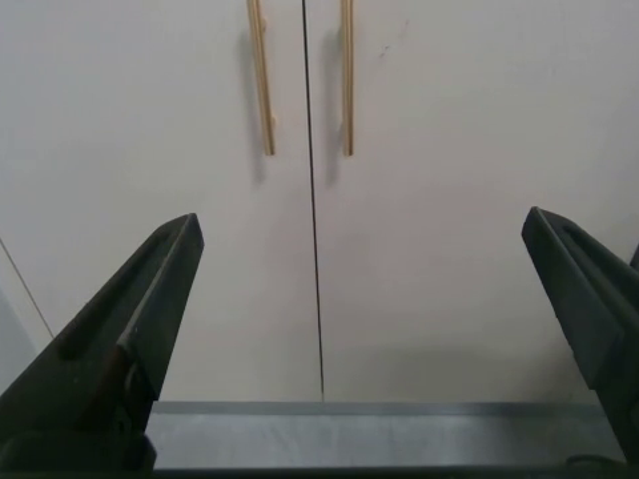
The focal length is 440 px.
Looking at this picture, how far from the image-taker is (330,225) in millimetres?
491

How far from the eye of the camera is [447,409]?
76.4 centimetres

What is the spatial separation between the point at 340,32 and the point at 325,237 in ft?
0.71

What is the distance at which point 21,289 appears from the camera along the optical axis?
0.55 metres

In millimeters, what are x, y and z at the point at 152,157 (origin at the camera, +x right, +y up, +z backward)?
(-169, 83, -445)

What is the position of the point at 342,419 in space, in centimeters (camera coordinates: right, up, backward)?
(4.2, -32.4, -77.5)

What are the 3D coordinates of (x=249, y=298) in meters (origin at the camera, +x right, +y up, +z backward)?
(-0.089, -0.076, -0.559)

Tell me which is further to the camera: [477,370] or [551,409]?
[551,409]

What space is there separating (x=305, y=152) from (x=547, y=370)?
0.50m

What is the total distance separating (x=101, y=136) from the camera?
1.417 ft

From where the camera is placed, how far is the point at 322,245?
0.51 meters

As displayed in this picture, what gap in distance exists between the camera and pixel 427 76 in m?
0.40

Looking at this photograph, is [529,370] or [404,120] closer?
[404,120]

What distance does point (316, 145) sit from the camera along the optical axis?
437 mm

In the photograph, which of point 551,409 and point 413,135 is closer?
point 413,135

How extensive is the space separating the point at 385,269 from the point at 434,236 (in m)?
0.07

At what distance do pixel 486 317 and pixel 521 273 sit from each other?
0.08 metres

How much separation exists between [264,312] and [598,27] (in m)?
0.47

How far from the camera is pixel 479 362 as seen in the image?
629 mm

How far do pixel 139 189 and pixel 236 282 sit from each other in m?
0.16

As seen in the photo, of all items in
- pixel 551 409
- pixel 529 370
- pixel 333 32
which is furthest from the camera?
pixel 551 409

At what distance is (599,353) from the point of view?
0.09 metres

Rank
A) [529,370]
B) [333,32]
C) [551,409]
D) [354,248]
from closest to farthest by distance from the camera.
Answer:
[333,32] → [354,248] → [529,370] → [551,409]
